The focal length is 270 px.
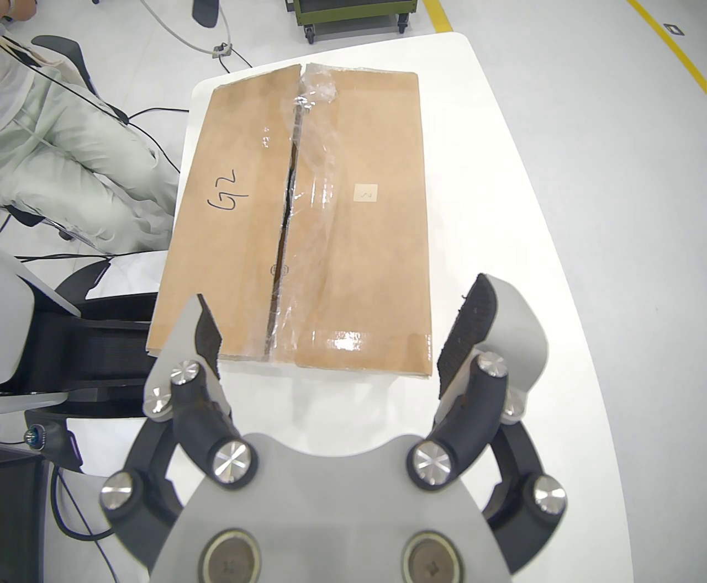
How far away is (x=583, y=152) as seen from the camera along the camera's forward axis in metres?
1.06

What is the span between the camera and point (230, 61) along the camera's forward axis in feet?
4.48

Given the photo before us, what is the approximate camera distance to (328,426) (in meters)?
0.33

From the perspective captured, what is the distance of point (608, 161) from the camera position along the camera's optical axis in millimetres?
1036

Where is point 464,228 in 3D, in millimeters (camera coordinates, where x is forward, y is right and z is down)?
(376, 178, -78)

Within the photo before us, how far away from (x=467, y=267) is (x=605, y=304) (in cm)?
95.2

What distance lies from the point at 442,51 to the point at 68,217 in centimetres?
96.2

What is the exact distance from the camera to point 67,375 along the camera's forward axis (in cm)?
55.2

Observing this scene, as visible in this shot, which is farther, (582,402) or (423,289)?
(582,402)

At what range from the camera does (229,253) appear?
23.3 cm

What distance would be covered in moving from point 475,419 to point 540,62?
192.2cm

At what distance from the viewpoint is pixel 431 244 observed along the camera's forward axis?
1.232 feet

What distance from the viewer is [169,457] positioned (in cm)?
7.4

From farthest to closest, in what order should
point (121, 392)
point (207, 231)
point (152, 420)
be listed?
point (121, 392), point (207, 231), point (152, 420)

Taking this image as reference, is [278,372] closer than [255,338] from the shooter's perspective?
No

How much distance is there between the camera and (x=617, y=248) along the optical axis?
3.062 feet

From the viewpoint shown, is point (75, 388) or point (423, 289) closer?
point (423, 289)

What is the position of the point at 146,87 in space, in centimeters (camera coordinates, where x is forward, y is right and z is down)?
(138.9, -110.3, -110.2)

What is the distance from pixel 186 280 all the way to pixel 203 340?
16.5 cm

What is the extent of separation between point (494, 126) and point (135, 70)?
2075 mm

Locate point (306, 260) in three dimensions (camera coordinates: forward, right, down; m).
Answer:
(0.217, -0.031, -0.017)

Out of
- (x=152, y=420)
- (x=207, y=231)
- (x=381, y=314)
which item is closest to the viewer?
(x=152, y=420)

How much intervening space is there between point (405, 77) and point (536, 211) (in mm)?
266
